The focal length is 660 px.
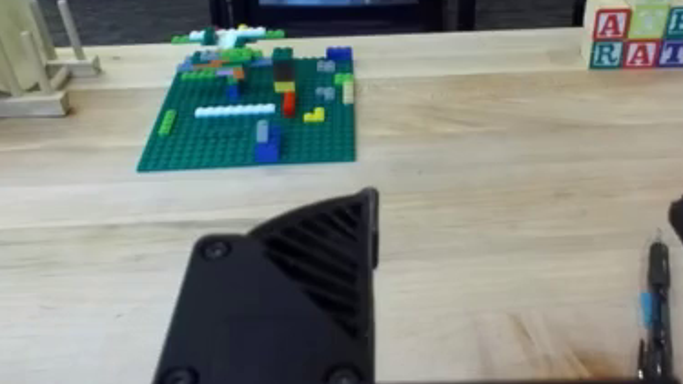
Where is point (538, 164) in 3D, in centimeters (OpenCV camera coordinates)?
(14.4, -2.0, 47.6)

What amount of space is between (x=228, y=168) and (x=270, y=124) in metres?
0.050

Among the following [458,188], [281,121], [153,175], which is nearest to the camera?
[458,188]

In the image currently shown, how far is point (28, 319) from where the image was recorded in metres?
0.400

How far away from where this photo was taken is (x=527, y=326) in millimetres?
369

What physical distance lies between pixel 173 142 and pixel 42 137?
109 mm

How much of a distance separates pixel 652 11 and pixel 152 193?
16.97 inches

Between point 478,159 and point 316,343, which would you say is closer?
point 316,343

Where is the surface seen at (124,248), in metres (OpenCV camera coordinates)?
(-0.138, 0.036, 0.439)

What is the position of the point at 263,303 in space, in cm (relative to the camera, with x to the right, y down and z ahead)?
(-1.4, 2.0, 12.3)

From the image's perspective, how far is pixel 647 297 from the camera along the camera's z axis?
371mm

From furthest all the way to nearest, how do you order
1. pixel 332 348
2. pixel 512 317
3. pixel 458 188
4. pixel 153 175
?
pixel 153 175 > pixel 458 188 > pixel 512 317 > pixel 332 348

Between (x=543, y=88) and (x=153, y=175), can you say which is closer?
(x=153, y=175)

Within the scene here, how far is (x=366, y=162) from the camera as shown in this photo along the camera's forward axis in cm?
49.1

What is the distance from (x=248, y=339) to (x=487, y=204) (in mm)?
351

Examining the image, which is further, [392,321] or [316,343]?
[392,321]

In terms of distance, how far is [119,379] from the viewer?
0.365 meters

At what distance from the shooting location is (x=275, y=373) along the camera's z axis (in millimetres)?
107

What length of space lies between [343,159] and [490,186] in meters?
0.110

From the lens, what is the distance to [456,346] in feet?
1.189

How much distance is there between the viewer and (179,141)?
0.527 meters

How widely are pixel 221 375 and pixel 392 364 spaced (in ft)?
0.855

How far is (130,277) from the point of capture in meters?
0.419
